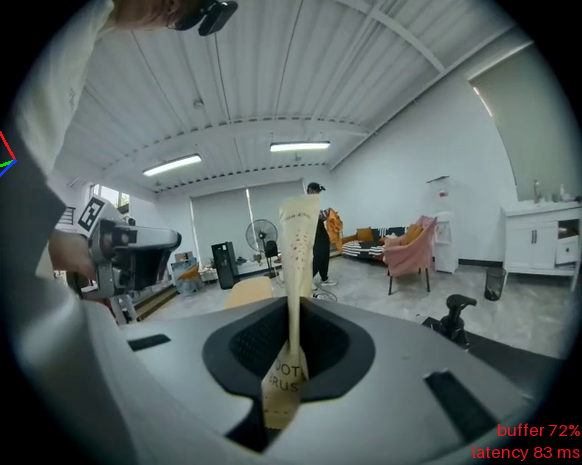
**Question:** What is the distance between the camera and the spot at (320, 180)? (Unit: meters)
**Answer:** The depth is 4.38 m.

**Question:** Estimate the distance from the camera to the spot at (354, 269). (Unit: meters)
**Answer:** Roughly 2.66 m.

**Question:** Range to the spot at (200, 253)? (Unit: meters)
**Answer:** Its depth is about 3.62 m.

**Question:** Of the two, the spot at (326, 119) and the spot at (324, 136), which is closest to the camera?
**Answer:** The spot at (326, 119), I think.

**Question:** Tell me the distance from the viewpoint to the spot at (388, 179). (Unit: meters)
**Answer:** It's roughly 2.47 m from the lens.

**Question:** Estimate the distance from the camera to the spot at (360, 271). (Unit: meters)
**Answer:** I'd say 2.47 m.

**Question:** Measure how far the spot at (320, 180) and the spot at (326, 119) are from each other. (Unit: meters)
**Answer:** I'd say 2.29 m.

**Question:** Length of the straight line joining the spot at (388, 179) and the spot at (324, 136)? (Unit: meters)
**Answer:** I'd say 1.72 m.

